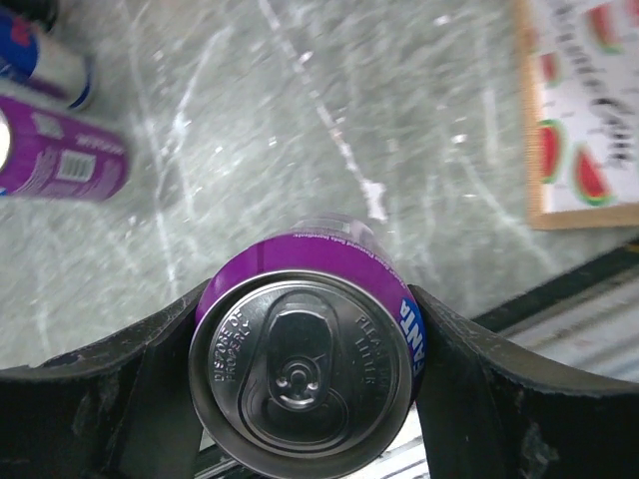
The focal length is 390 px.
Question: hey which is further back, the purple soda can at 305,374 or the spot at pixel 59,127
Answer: I'd go with the spot at pixel 59,127.

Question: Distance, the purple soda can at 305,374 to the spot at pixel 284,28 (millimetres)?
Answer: Best guess: 310 millimetres.

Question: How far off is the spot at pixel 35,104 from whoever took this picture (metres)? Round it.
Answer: Roughly 0.26 metres from the viewpoint.

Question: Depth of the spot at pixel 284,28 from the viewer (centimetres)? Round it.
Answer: Its depth is about 32 centimetres.

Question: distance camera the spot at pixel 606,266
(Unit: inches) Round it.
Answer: 12 inches from the camera.

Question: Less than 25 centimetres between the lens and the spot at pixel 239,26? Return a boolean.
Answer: false

